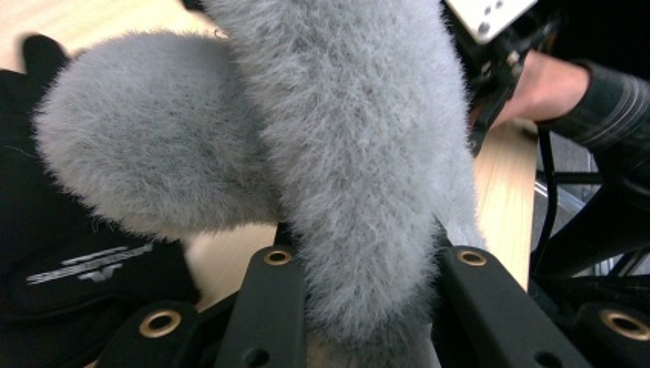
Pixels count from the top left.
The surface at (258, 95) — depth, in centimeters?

7.5

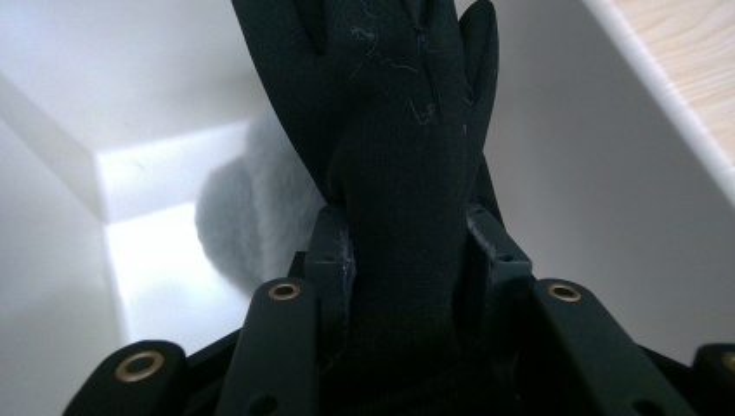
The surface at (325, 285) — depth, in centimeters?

7.7

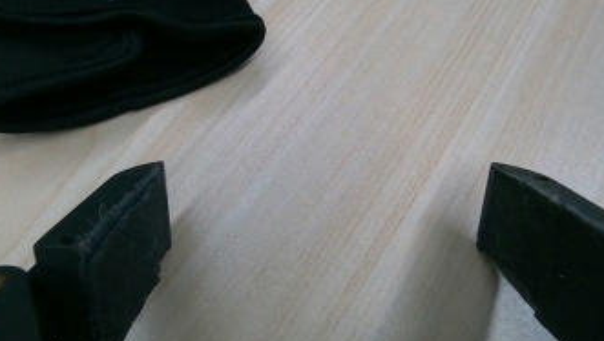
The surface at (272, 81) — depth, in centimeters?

12.6

